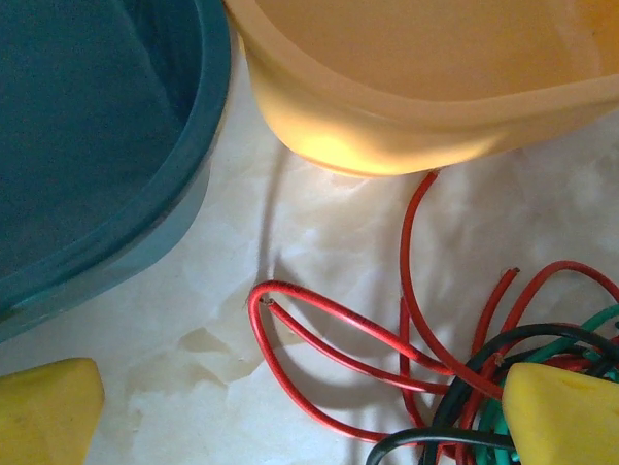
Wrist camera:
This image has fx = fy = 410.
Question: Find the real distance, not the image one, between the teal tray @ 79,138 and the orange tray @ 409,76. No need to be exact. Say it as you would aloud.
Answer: one hundred twenty-three millimetres

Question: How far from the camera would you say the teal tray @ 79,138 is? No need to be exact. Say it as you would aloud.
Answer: one hundred thirty-six millimetres

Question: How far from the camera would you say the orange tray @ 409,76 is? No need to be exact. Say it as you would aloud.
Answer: one hundred fifty-nine millimetres

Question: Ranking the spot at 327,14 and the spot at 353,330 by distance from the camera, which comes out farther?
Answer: the spot at 327,14

